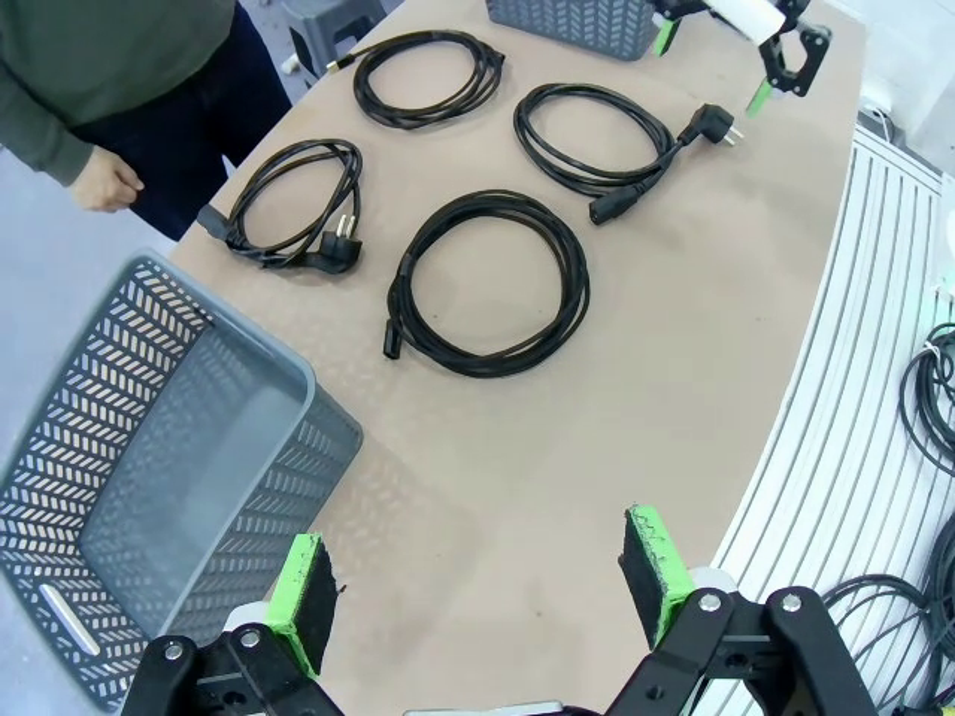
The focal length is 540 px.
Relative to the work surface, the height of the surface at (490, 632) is 0.0 cm.
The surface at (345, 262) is 1.9 cm above the work surface.
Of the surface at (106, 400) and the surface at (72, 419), the surface at (106, 400) is lower.
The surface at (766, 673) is 30.2 cm above the work surface.
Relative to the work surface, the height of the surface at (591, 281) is 0.0 cm.
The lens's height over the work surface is 40.7 cm.
